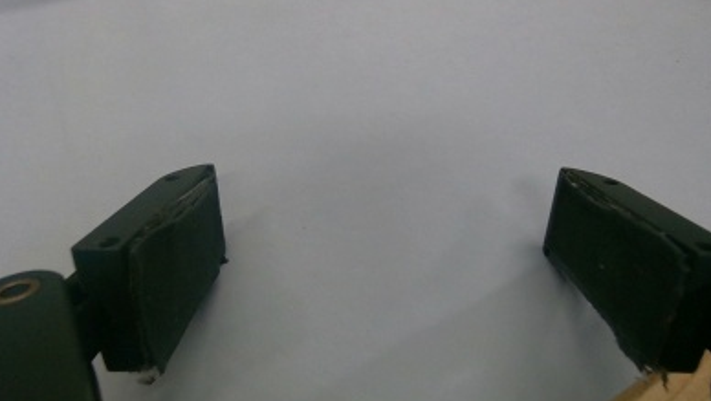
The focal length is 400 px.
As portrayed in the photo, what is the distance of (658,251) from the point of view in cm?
6.5

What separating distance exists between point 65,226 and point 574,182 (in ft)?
0.424

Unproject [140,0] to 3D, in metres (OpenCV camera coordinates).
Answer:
(-0.090, -0.084, 0.166)

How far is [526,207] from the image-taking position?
114mm

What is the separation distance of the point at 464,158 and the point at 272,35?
90 millimetres

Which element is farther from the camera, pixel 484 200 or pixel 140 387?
pixel 484 200

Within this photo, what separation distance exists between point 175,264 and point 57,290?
18 mm

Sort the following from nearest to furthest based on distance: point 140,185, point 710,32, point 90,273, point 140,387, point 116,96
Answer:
point 90,273, point 140,387, point 140,185, point 116,96, point 710,32

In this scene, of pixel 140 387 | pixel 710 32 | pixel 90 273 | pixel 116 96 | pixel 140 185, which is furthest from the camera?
pixel 710 32

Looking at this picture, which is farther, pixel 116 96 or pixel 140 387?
pixel 116 96

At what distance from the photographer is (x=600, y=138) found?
0.129m

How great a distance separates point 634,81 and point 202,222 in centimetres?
15.6

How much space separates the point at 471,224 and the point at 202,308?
0.241ft

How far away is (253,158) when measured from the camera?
0.400 ft

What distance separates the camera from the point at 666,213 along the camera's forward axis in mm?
72

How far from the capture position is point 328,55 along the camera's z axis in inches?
5.86

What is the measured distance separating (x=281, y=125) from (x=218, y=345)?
69 mm

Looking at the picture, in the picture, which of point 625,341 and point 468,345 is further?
point 468,345

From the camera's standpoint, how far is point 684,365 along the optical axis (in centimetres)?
6.5

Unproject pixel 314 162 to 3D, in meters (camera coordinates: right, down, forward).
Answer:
(-0.013, -0.012, 0.121)

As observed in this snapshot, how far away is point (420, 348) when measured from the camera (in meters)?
0.093

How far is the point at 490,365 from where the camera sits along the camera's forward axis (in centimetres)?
9.1

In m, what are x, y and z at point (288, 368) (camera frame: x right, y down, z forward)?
(-0.015, 0.038, 0.090)
